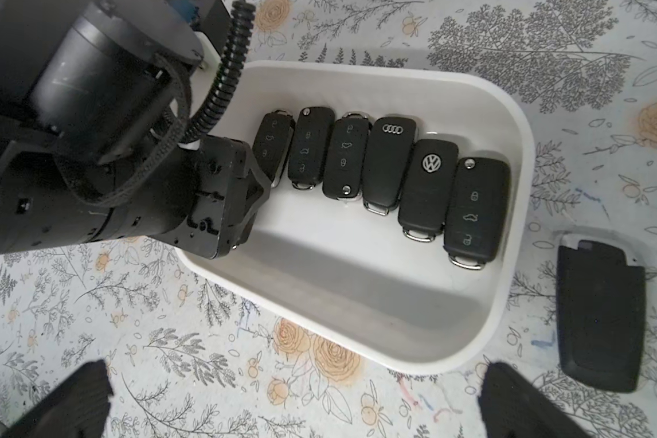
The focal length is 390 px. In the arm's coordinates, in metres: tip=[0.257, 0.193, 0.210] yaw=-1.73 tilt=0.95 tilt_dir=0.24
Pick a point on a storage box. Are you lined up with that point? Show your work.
Storage box: at (327, 262)
Where the gripper would land if lowered straight down: (414, 357)
Gap right in the image ≈ -0.074 m
Gap up in the image ≈ 0.059 m
Image right, in the arm's axes = (cos(yaw), sin(yaw)) = (cos(-1.73), sin(-1.73)) = (-0.159, -0.987)
Image up, in the arm's axes = (-sin(yaw), cos(yaw)) = (0.987, -0.159)
Move = gap right × image right + gap up × image up = -0.074 × (-0.159, -0.987) + 0.059 × (0.987, -0.159) = (0.070, 0.064) m
New position = tip + move = (0.257, 0.193) + (0.070, 0.064) = (0.327, 0.257) m
Distance to move = √(0.070² + 0.064²) = 0.095 m
Lined up (within 0.02 m)? 0.095 ≥ 0.02, so no
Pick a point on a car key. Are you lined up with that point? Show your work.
Car key: at (473, 222)
Where the gripper would land if lowered straight down: (414, 357)
Gap right in the image ≈ 0.036 m
Gap up in the image ≈ 0.073 m
Image right, in the arm's axes = (cos(yaw), sin(yaw)) = (cos(-1.73), sin(-1.73)) = (-0.159, -0.987)
Image up, in the arm's axes = (-sin(yaw), cos(yaw)) = (0.987, -0.159)
Move = gap right × image right + gap up × image up = 0.036 × (-0.159, -0.987) + 0.073 × (0.987, -0.159) = (0.066, -0.047) m
New position = tip + move = (0.257, 0.193) + (0.066, -0.047) = (0.323, 0.146) m
Distance to move = √(0.066² + (-0.047)²) = 0.081 m
Lined up (within 0.02 m)? 0.081 ≥ 0.02, so no
